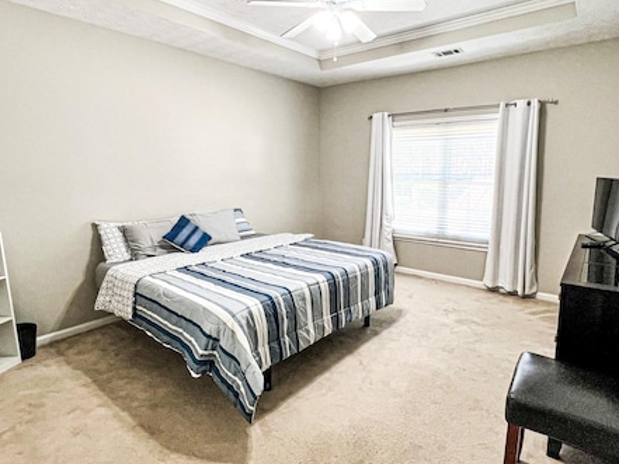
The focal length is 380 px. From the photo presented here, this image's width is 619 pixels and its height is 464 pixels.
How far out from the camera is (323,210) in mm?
5610

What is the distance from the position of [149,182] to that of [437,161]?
315 centimetres

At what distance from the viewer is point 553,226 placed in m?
3.67

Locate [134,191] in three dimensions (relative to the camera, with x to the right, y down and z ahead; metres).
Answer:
(-1.61, -0.38, 3.58)

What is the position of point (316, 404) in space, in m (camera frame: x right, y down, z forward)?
(0.05, 1.01, 2.26)

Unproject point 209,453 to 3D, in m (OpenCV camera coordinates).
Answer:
(-0.48, 1.07, 1.90)

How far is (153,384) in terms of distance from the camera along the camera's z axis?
8.19 feet

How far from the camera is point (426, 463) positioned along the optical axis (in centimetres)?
180

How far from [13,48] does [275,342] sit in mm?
2798

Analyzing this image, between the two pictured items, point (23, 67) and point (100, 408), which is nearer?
point (100, 408)

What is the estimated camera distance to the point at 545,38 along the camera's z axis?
3.19 metres

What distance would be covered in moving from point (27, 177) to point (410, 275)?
3960 mm

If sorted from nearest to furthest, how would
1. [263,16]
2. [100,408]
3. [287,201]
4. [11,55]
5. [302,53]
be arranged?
1. [100,408]
2. [11,55]
3. [263,16]
4. [302,53]
5. [287,201]

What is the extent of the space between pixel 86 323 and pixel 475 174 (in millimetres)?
4082

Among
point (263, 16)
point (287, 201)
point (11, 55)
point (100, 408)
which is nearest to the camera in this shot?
point (100, 408)

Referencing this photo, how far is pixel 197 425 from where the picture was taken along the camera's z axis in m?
2.10

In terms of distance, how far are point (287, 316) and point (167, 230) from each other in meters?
1.77

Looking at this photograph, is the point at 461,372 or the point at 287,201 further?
the point at 287,201

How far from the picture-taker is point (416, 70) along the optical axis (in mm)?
4310

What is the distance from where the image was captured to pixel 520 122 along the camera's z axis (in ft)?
12.0

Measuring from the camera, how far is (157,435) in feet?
6.66

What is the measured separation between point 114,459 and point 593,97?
4415 millimetres

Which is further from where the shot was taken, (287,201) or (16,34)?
(287,201)
